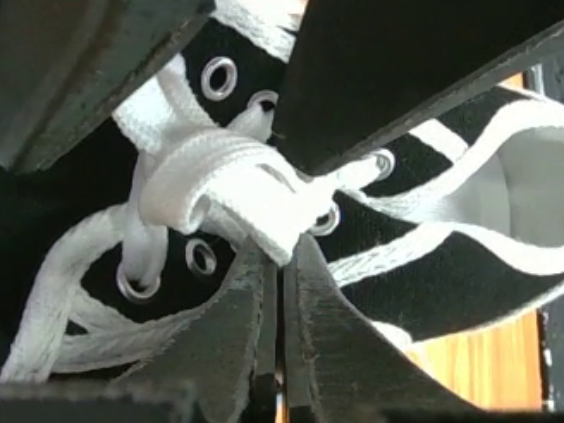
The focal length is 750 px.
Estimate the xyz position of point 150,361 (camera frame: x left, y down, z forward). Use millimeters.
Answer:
(15, 17, 87)

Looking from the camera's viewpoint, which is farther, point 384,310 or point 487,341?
point 487,341

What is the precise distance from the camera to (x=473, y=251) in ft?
0.558

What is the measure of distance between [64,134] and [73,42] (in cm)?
2.0

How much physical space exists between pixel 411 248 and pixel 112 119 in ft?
0.237

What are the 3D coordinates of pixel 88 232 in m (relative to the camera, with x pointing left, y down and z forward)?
(0.031, 0.003, 0.121)

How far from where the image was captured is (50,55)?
0.081 meters

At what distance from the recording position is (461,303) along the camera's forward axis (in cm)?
17.4

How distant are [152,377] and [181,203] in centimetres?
3.3

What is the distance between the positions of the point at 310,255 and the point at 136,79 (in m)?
0.055

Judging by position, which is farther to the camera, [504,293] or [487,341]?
[487,341]

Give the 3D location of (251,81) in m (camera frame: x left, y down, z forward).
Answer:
(0.006, -0.026, 0.146)

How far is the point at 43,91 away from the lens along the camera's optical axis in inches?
3.35

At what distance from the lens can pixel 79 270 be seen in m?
0.119

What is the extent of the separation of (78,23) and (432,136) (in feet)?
0.369

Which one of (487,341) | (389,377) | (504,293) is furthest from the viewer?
(487,341)

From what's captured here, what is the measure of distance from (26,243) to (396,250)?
0.080 metres

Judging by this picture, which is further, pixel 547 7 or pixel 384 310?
pixel 384 310

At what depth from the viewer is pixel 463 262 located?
0.170 metres

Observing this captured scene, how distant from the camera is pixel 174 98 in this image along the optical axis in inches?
4.97

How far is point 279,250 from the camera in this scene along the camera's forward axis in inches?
4.72

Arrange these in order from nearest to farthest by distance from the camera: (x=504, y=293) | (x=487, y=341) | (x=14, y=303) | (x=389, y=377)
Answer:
(x=389, y=377) → (x=14, y=303) → (x=504, y=293) → (x=487, y=341)

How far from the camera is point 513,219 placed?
24.8 centimetres
